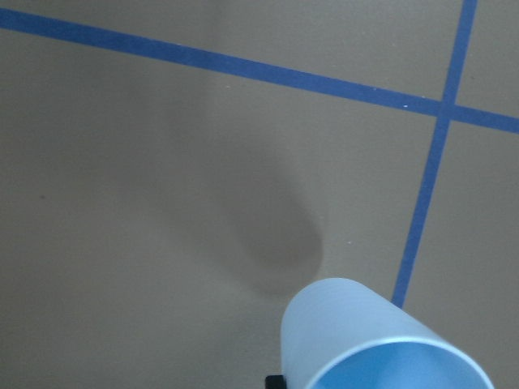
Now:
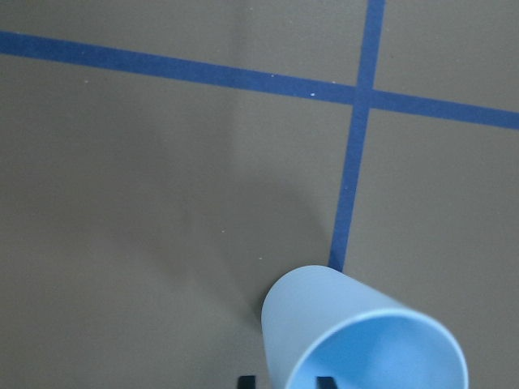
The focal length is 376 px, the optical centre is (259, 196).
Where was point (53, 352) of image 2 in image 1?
[174, 310]
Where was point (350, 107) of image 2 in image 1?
[434, 118]
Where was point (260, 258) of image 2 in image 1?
[349, 242]
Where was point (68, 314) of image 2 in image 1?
[190, 278]
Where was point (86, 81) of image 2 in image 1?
[226, 86]
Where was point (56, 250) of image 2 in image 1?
[187, 224]
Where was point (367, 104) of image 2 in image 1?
[449, 117]
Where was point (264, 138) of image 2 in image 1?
[362, 141]
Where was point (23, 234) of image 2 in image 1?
[162, 209]
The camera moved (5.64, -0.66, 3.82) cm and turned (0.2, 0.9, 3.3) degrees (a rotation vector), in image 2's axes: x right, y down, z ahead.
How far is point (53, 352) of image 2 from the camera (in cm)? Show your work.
Match in image 1: (174, 310)
Lens distortion: small
Without the rotation = (174, 310) rotated by (-0.2, -0.9, -3.3) degrees = (174, 317)
Disparity in x = 174 − 53 = 121 px
Pixels from centre = 174 − 259 = -85 px
Depth = (focal length × move right − pixels from centre × move ahead) / disparity = (376 × 5.64 − (-85) × 3.82) / 121 = (2120.64 − (-324.7)) / 121 = 2445.34 / 121 = 20.2 cm
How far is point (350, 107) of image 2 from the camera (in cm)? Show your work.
Match in image 1: (434, 118)
Lens distortion: small
Without the rotation = (434, 118) rotated by (-0.2, -0.9, -3.3) degrees = (422, 110)
Disparity in x = 422 − 350 = 72 px
Pixels from centre = 422 − 259 = 163 px
Depth = (focal length × move right − pixels from centre × move ahead) / disparity = (376 × 5.64 − 163 × 3.82) / 72 = (2120.64 − 622.66) / 72 = 1497.98 / 72 = 20.8 cm
